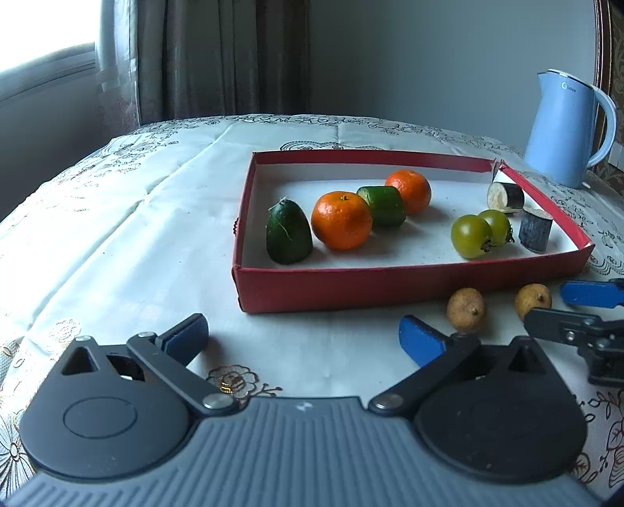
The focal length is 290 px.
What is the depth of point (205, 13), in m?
0.613
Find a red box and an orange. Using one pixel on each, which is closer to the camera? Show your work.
Red box: at (378, 273), depth ~ 14.9 cm
Orange: at (341, 220), depth ~ 19.0 cm
Compare the depths: 14.9 < 19.0
Closer: red box
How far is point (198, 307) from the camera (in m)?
0.163
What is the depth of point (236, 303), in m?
0.169
